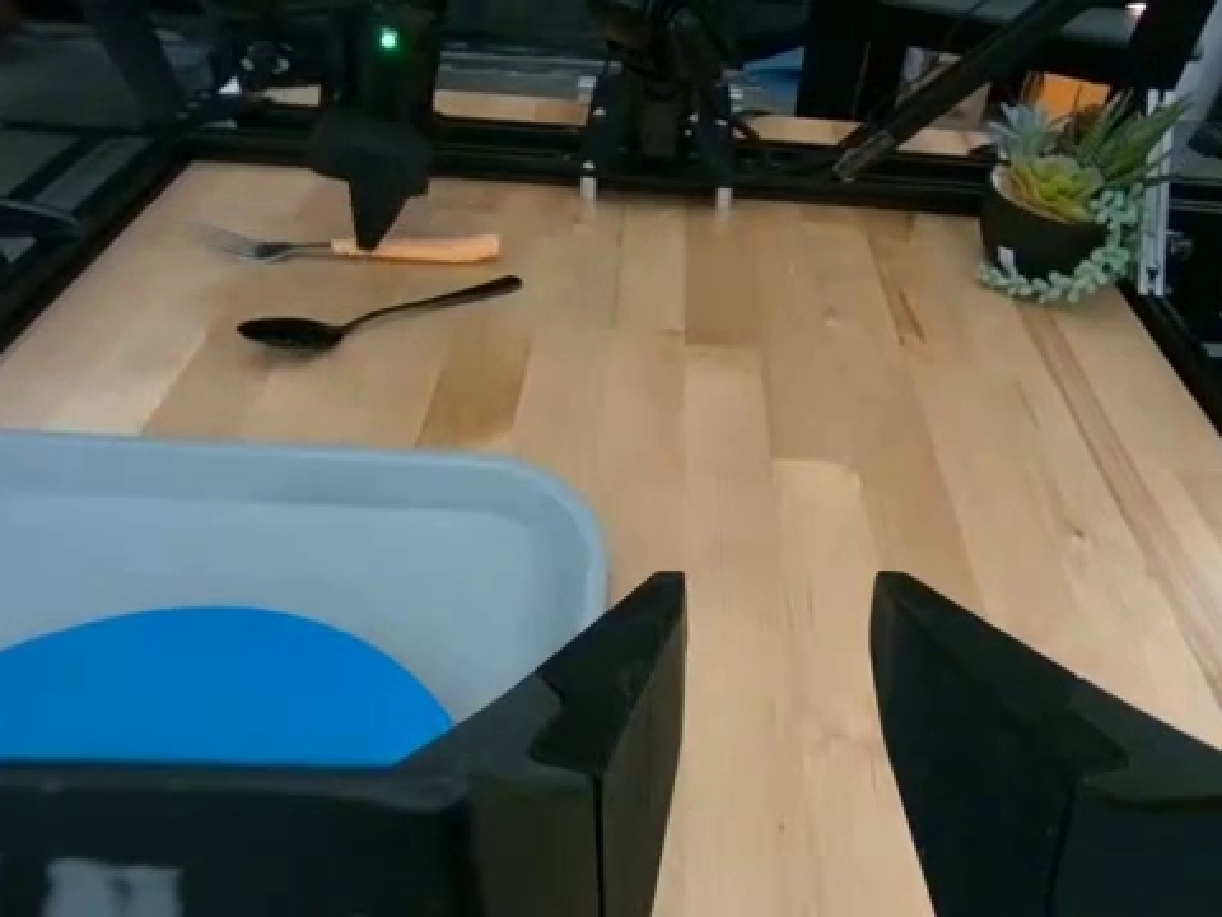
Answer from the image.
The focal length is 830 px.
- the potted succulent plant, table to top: 11.0 cm
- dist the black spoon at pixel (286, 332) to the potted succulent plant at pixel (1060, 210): 51.8 cm
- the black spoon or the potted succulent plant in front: The black spoon
